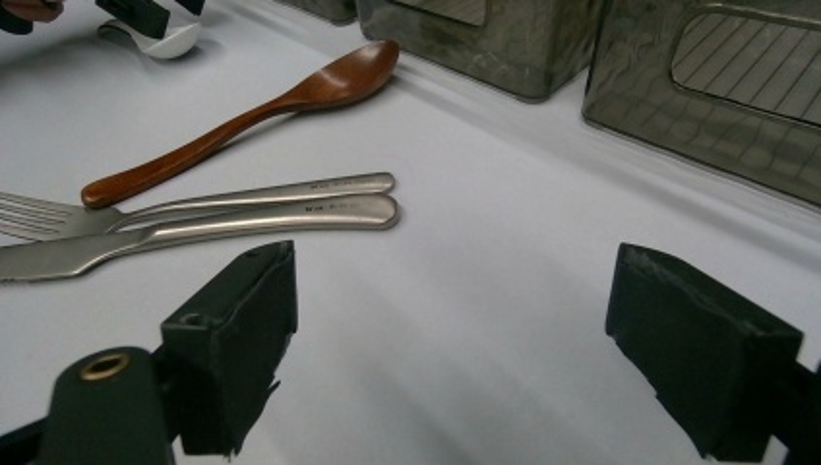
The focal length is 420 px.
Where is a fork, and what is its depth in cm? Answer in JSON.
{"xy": [37, 219], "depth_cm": 20.2}
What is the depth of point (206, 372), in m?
0.062
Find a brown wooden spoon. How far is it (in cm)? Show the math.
Pixel: (355, 76)
Opposite edges: (96, 206), (397, 55)
Size in the image = √((397 − 96)² + (206 − 55)²) = 337 px
True size ≈ 17.3 cm
Depth = focal length × true size ÷ size in the image = 420 × 17.3 ÷ 337 = 21.6 cm
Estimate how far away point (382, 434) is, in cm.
12.5
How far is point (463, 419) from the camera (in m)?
0.125
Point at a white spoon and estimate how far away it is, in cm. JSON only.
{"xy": [167, 47], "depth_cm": 29.6}
